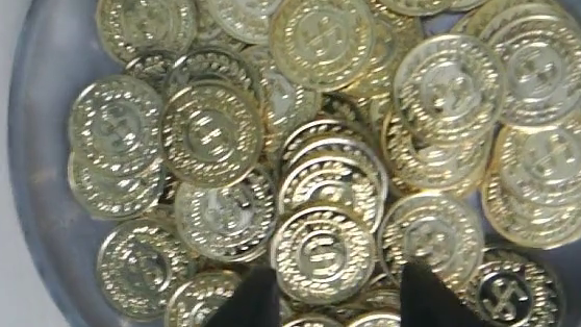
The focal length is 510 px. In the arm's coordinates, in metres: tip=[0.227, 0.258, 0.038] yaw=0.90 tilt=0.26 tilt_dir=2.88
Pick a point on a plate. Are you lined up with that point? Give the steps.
Plate: at (42, 193)
Where the gripper would land: (348, 247)
Gap right in the image ≈ -0.103 m
Gap up in the image ≈ 0.014 m
Image right, in the arm's axes = (cos(yaw), sin(yaw)) = (cos(0.90), sin(0.90)) = (0.622, 0.783)
Image up, in the arm's axes = (-sin(yaw), cos(yaw)) = (-0.783, 0.622)
Move = gap right × image right + gap up × image up = -0.103 × (0.622, 0.783) + 0.014 × (-0.783, 0.622) = (-0.075, -0.072) m
New position = tip + move = (0.227, 0.258) + (-0.075, -0.072) = (0.152, 0.186) m
Length of the move = √((-0.075)² + (-0.072)²) = 0.104 m
Lined up (within 0.02 m)? 0.104 ≥ 0.02, so no
